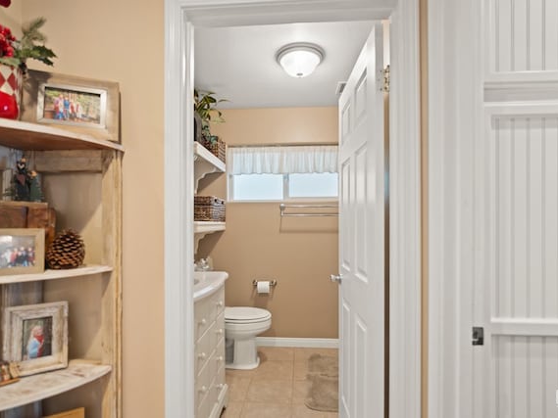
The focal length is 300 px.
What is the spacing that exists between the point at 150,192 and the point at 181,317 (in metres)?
0.49

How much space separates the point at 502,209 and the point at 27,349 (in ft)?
5.48

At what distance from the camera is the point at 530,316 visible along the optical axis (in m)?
0.99

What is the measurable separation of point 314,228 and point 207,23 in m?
2.20

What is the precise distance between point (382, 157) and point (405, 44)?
15.4 inches

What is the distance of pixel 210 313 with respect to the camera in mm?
1768

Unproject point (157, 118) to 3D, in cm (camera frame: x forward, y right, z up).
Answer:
(114, -47, 35)

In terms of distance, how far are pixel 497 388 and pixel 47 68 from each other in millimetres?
2032

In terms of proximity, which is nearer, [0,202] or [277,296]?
[0,202]

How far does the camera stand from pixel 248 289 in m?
3.09

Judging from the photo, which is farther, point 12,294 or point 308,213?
point 308,213

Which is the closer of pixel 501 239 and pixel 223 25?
pixel 501 239

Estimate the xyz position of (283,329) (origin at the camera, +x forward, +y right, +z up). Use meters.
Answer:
(3.10, 0.05, -1.26)

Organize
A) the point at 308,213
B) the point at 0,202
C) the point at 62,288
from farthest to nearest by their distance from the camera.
1. the point at 308,213
2. the point at 62,288
3. the point at 0,202

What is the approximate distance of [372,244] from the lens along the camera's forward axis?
122 cm

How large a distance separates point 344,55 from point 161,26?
143cm

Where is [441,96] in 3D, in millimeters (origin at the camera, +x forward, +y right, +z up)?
(884, 487, 337)

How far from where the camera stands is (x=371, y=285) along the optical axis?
47.7 inches

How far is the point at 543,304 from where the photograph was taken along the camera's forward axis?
0.99 metres

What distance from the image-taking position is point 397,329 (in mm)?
1031

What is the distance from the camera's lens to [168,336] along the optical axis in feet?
3.63

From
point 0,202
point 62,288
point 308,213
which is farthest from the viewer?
point 308,213

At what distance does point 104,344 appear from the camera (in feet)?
3.55
